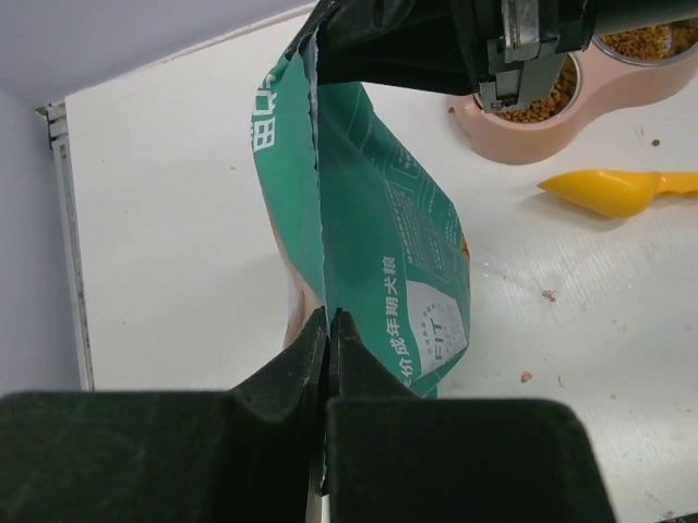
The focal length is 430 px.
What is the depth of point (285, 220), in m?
0.177
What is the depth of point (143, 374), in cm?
50.8
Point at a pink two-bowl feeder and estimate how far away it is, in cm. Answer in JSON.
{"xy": [609, 76], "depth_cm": 46.3}
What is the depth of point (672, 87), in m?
0.490
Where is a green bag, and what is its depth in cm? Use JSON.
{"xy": [372, 242], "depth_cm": 19.0}
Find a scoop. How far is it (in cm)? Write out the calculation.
Location: (612, 193)
Opposite edges: (616, 217), (618, 171)
Apparent size = √((618 - 616)² + (217 - 171)²) = 46 px
True size ≈ 4.9 cm
Distance from the camera = focal length × true size / apparent size = 430 × 4.9 / 46 = 45.8 cm
